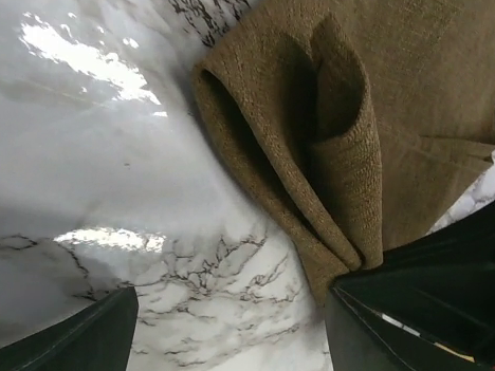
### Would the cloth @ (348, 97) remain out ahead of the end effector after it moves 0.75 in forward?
yep

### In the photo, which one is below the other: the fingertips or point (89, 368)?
point (89, 368)

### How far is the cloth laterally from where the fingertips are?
right: 1.6 in

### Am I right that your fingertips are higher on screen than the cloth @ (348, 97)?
nope

